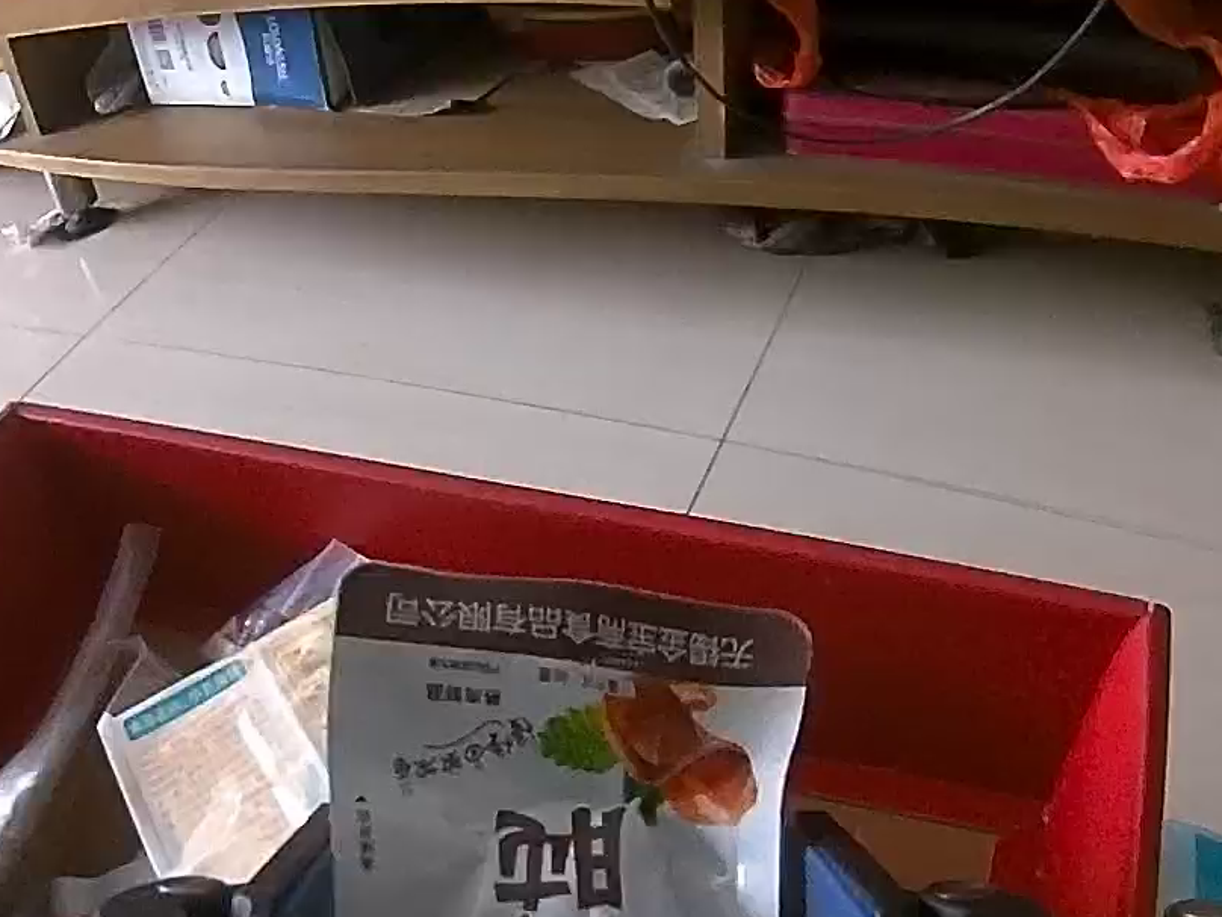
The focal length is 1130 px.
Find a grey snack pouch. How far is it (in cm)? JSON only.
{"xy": [560, 852], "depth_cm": 12.9}
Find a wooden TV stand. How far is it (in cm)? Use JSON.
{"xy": [407, 156], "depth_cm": 81.5}
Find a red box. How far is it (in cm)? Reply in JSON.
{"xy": [985, 701], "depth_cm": 21.5}
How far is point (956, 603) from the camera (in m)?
0.201
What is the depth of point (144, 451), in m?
0.258
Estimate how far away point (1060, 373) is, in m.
0.732
